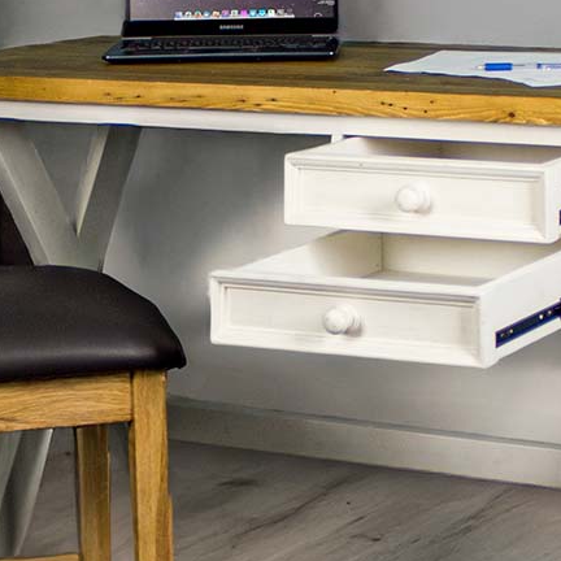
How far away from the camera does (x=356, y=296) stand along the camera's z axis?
2.01 metres

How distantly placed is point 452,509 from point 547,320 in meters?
0.90

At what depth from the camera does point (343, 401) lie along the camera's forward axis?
320 centimetres

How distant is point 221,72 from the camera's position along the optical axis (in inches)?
95.9

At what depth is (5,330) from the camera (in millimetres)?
2024

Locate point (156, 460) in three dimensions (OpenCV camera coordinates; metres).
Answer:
(-0.14, 0.20, 2.10)

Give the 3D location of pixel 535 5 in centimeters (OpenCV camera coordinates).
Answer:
(38, -41, 290)

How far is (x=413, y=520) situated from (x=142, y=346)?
36.8 inches

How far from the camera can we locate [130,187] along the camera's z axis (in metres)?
3.31

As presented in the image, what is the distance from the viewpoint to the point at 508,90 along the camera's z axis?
2197mm

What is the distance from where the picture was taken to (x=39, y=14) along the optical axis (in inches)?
131

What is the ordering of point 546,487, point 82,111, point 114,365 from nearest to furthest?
1. point 114,365
2. point 82,111
3. point 546,487

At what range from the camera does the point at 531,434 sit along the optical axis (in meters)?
3.03

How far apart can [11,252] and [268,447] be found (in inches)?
23.1

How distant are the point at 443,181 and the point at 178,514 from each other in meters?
1.01

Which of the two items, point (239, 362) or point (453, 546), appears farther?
point (239, 362)

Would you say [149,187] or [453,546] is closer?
[453,546]

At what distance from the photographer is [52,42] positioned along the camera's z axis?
3.27 m

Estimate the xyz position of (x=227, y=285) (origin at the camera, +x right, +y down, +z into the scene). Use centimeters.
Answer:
(-6, 0, 207)

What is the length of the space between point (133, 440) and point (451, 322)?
381mm

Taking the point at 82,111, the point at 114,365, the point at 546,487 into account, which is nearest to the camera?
the point at 114,365

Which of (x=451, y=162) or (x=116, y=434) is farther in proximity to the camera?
(x=116, y=434)

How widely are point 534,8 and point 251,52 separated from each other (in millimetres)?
565
